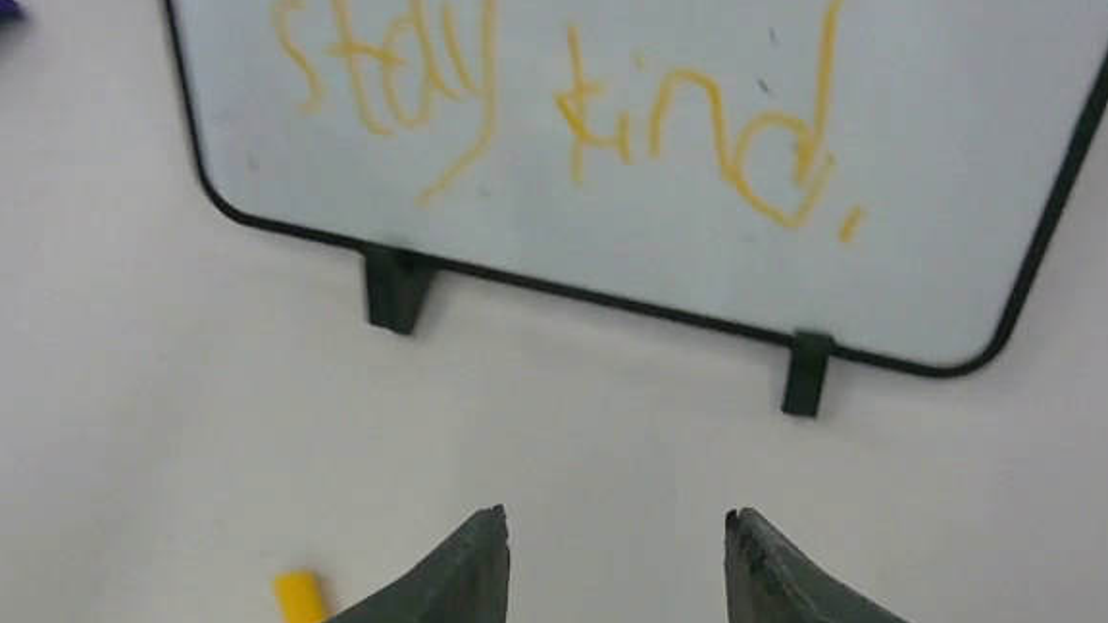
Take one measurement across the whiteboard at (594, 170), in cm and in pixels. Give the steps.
Physical span ≈ 29.8 cm
Opposite edges: (201, 170), (1076, 170)
Span in the image = 1076 − 201 = 875 px
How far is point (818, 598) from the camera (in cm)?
10.0
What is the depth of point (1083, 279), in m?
0.320
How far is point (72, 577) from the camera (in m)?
0.292
